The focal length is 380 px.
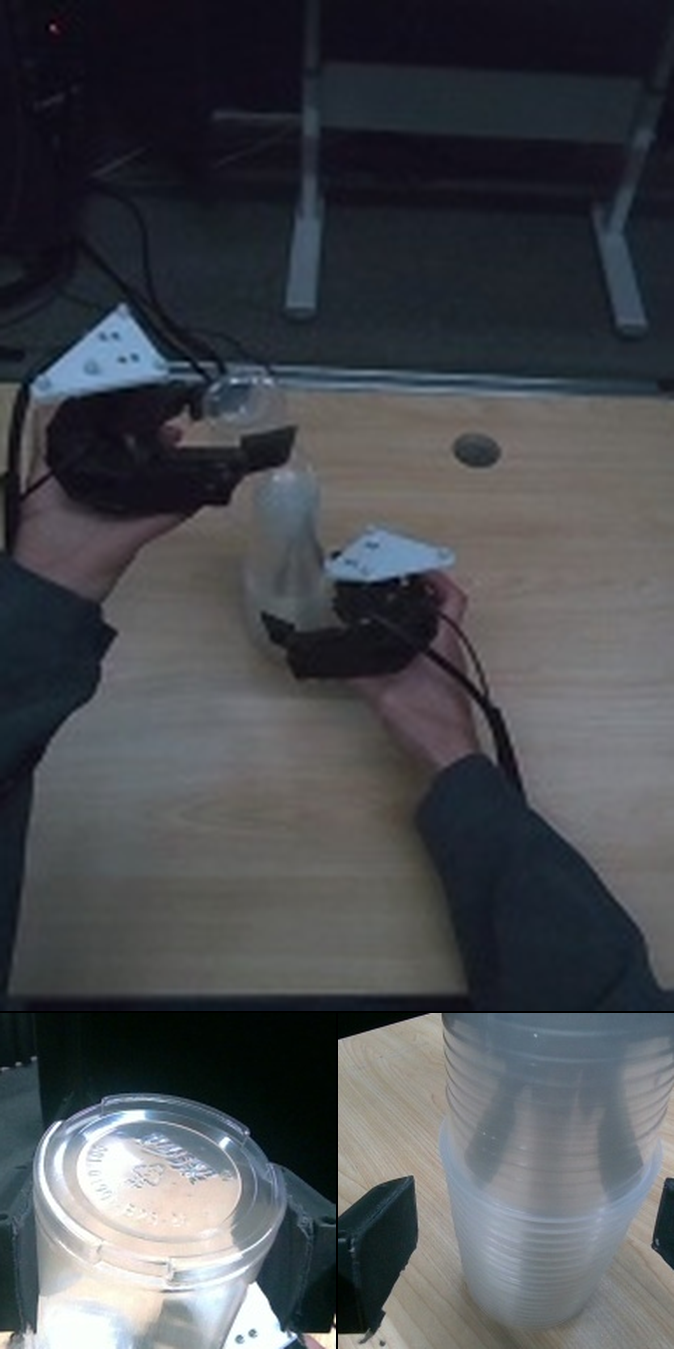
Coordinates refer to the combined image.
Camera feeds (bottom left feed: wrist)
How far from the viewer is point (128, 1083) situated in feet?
4.382

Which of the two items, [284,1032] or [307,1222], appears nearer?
[307,1222]

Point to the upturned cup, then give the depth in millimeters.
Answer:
(151,1218), 77 millimeters

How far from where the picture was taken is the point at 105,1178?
0.082 meters

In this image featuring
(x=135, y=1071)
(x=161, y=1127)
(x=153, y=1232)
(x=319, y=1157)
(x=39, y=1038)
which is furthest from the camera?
(x=39, y=1038)

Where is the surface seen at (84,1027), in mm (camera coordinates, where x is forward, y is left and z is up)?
(1323, 298, 550)

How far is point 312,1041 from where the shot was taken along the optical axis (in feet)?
3.192

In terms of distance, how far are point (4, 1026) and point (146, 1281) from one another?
8.408ft

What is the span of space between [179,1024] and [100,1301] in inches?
45.87

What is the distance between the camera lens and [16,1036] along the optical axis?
7.632 ft

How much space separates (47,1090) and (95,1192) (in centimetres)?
164.3

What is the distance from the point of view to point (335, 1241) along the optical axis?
0.080 m

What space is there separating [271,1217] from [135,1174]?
3.0cm

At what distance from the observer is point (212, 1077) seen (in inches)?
45.22

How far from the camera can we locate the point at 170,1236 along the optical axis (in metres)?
0.074

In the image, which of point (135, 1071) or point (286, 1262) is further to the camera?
point (135, 1071)

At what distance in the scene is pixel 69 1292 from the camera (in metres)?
0.079

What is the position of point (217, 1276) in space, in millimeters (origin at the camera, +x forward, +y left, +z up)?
(74, -9, -18)
